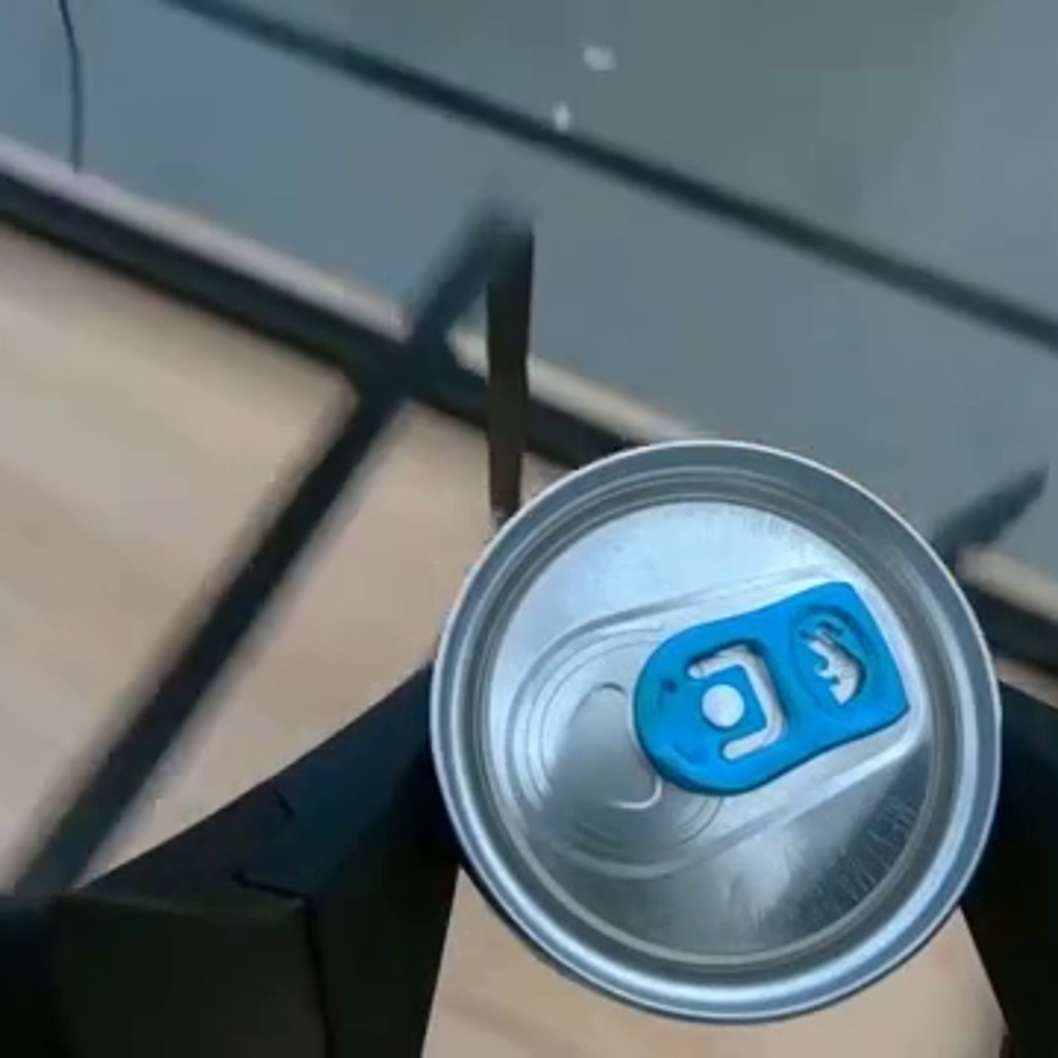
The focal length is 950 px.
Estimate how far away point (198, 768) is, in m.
0.26
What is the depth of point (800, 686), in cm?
8.9
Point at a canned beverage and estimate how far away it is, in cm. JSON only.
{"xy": [715, 692], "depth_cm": 9.0}
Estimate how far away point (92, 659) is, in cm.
27.4
